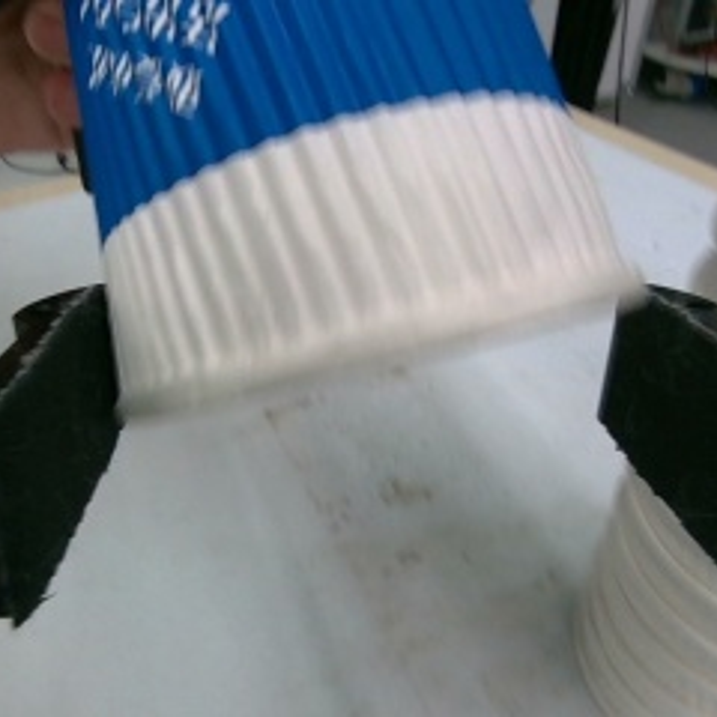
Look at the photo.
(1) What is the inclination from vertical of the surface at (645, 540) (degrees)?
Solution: 1 deg
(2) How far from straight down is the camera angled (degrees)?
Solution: 52 deg
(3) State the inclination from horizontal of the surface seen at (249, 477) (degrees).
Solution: 0 deg
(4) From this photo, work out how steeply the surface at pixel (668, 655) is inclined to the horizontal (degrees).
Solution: 89 deg
